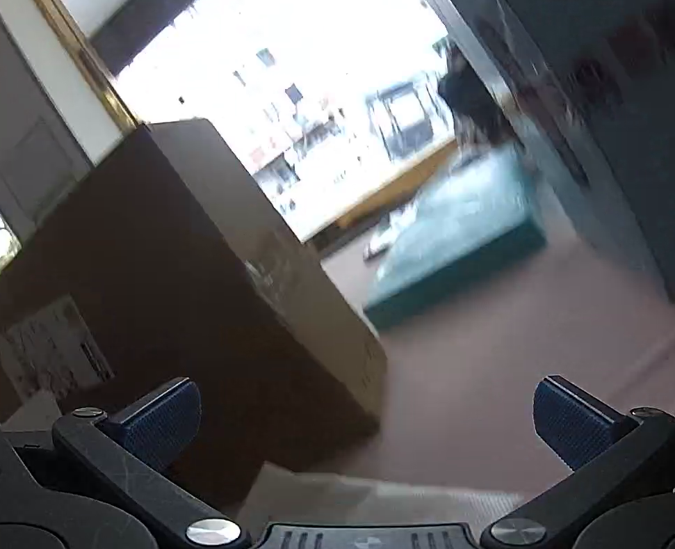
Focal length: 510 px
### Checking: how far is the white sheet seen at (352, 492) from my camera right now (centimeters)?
25.1 centimetres

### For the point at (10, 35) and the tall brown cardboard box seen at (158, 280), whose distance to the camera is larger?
The point at (10, 35)

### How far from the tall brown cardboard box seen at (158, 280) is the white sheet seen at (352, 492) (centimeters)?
19.8 centimetres

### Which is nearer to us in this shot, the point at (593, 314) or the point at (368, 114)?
The point at (593, 314)

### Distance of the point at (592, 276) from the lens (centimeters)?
35.5 centimetres

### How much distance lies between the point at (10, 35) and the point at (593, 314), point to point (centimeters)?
202.2 centimetres

